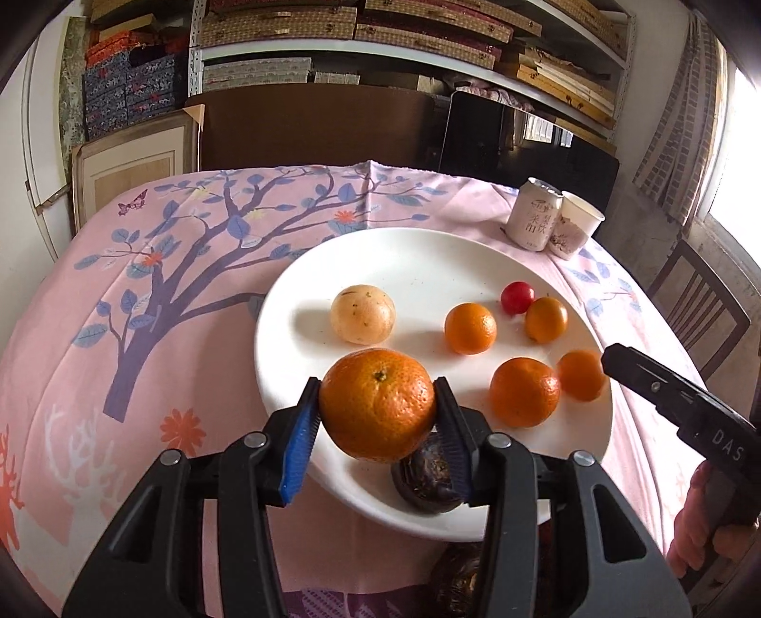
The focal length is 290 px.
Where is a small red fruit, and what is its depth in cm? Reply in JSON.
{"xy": [516, 297], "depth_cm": 22.9}
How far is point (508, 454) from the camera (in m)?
0.068
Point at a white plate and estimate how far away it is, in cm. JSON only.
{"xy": [429, 271], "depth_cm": 26.3}
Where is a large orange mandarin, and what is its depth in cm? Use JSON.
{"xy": [376, 395], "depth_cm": 9.7}
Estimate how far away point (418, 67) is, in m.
0.826
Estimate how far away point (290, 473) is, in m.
0.069
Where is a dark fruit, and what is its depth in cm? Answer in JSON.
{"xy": [421, 475], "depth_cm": 11.5}
